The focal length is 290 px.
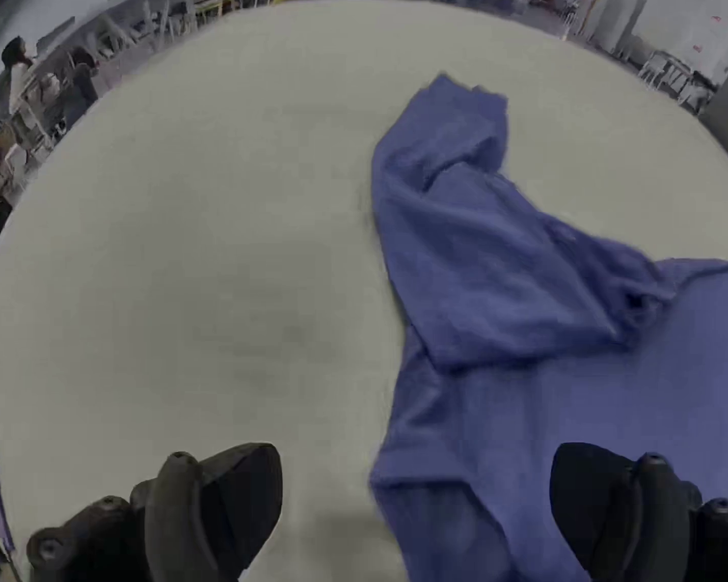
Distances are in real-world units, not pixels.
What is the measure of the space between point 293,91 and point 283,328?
248 millimetres

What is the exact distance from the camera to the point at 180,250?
0.163 m

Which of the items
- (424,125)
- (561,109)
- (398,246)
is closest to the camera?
(398,246)

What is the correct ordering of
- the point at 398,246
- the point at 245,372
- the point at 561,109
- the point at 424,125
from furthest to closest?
the point at 561,109 > the point at 424,125 > the point at 398,246 > the point at 245,372

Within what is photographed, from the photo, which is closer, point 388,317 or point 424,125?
point 388,317

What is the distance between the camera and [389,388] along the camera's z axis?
4.92 inches

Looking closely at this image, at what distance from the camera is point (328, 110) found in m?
0.226

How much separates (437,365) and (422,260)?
2.24 inches

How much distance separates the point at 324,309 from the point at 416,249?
0.194 ft

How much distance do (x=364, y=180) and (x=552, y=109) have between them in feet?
0.871

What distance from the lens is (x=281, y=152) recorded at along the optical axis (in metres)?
0.199

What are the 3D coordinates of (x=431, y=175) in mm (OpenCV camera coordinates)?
(42, -78, 180)

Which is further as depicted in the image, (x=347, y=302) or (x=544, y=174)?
(x=544, y=174)

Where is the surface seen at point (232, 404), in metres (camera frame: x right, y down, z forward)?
(-0.063, 0.051, 0.121)

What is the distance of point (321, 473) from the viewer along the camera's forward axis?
10.7 cm

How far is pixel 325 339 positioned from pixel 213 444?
76 millimetres

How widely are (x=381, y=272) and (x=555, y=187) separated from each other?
15.8cm

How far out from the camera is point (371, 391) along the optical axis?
0.123 m

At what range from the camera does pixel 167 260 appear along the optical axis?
160 mm

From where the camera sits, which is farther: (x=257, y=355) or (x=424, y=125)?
(x=424, y=125)

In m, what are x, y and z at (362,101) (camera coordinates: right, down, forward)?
(-0.008, -0.175, 0.234)

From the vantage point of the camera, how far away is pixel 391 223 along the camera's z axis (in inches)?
6.35

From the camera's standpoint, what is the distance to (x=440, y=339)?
5.23 inches
